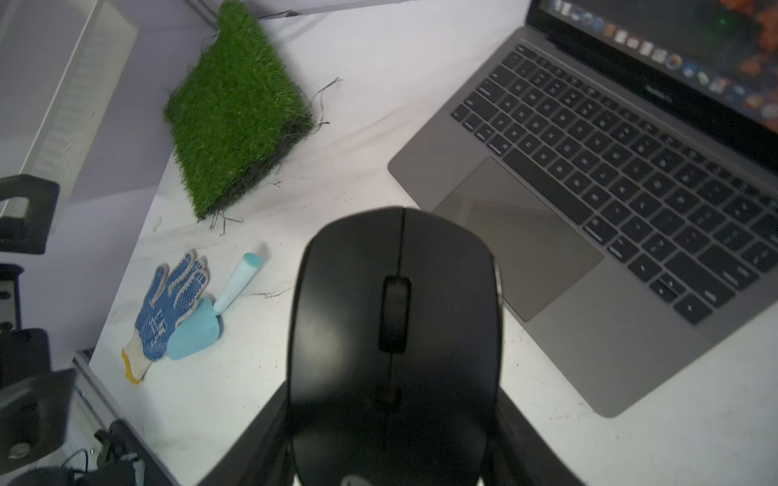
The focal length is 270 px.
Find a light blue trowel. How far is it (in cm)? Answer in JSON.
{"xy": [195, 335], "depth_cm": 40.4}
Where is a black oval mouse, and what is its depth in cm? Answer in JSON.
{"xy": [385, 377], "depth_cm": 6.7}
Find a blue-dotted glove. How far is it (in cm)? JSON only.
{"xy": [174, 292], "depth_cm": 45.5}
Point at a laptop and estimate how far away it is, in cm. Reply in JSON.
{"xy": [598, 154], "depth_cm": 25.0}
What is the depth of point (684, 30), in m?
0.21
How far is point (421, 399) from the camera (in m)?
0.07
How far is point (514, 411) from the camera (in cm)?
7.5
